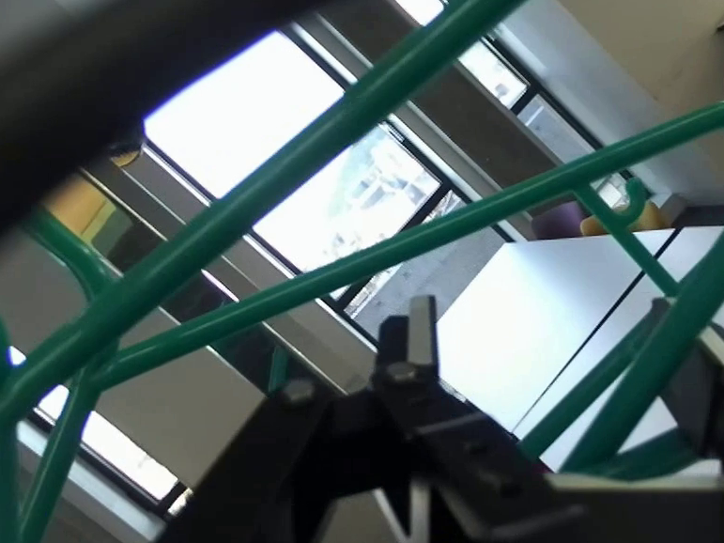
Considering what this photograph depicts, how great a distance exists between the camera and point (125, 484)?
11.365ft

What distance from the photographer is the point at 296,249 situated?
3428 millimetres

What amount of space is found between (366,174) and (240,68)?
33.00 inches

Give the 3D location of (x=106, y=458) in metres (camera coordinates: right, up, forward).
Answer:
(-1.299, -0.961, 3.461)

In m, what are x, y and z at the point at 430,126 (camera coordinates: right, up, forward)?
(0.355, 0.740, 3.236)

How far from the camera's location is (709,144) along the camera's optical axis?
2857mm

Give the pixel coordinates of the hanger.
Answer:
(689, 322)

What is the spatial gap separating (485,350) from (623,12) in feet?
5.56

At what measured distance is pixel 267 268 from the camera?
3247mm

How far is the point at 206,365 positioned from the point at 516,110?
2179 mm

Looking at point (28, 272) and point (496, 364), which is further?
point (28, 272)

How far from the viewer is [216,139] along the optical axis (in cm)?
334.6

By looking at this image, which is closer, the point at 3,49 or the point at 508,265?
the point at 3,49

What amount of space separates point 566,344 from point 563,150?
2.15 m

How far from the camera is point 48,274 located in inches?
120.74

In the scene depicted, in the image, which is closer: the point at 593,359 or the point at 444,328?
the point at 593,359

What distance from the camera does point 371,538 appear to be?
337.8cm

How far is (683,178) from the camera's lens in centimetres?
320.0
